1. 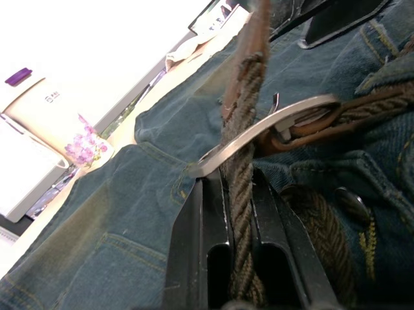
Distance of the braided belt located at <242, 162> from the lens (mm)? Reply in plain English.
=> 67mm or so.
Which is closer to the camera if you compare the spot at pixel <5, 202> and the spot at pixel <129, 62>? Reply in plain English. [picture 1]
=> The spot at pixel <5, 202> is in front.
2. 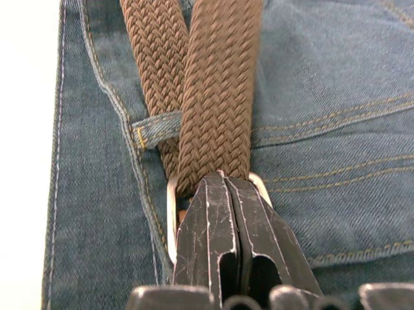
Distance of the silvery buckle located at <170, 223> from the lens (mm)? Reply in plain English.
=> The silvery buckle located at <170, 223> sits about 92mm away.
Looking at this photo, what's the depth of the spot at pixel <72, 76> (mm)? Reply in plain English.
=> It's roughly 134mm from the lens.
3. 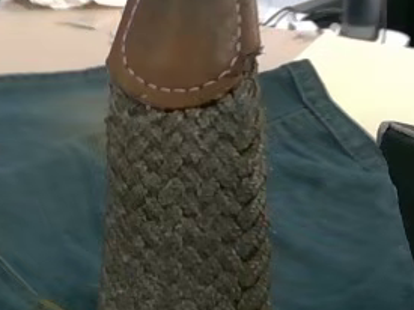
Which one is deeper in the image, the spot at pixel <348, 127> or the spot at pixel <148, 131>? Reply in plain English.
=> Probably the spot at pixel <348, 127>.
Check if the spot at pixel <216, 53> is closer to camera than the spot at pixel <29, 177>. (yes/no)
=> yes
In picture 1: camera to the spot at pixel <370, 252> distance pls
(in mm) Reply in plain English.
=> About 77mm.
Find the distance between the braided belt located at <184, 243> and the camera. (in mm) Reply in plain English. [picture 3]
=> The camera is 113mm from the braided belt located at <184, 243>.
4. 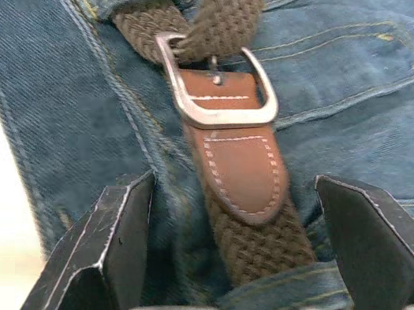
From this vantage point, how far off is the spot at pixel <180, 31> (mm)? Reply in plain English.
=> 119mm, roughly.
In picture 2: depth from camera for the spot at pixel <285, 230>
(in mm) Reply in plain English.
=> Close to 66mm.
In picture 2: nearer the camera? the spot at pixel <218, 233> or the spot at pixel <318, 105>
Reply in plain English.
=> The nearer one is the spot at pixel <218, 233>.
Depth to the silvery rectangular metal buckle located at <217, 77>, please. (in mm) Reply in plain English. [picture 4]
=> It's roughly 109mm from the lens.
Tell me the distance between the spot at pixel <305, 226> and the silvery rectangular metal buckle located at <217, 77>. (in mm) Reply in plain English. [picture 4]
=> Best guess: 62mm.
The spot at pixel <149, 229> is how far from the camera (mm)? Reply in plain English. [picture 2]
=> The camera is 97mm from the spot at pixel <149, 229>.
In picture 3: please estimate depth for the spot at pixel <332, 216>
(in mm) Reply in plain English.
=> Somewhere near 348mm.
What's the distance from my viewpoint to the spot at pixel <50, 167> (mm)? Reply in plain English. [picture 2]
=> It's about 114mm away.
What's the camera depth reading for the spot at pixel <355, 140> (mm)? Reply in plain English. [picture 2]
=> Somewhere near 118mm.
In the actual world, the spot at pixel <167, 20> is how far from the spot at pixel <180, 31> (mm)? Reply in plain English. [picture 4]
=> roughly 7mm
